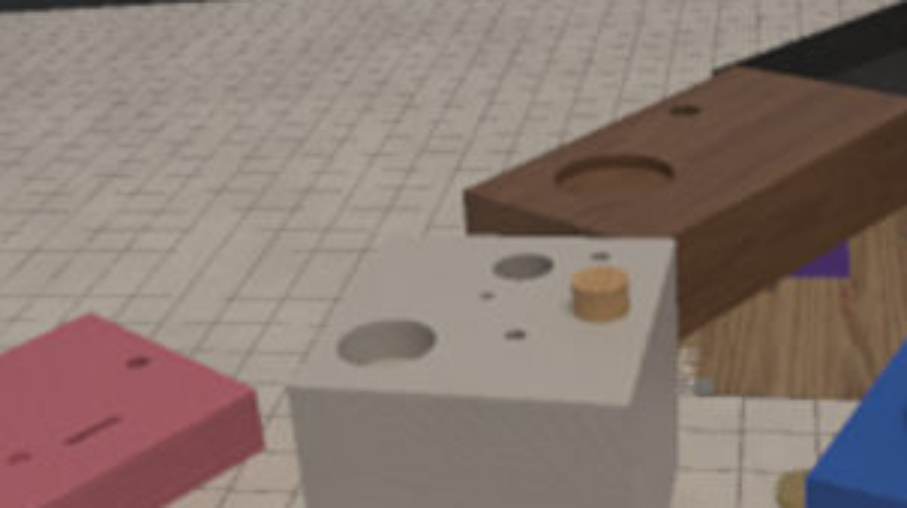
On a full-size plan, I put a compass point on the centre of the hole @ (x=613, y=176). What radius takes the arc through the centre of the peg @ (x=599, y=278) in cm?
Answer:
18
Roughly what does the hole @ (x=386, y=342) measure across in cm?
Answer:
3
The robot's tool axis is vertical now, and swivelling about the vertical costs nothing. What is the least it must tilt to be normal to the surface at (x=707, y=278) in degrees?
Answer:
90
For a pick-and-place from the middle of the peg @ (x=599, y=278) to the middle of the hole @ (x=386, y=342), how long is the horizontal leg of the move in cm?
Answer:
6
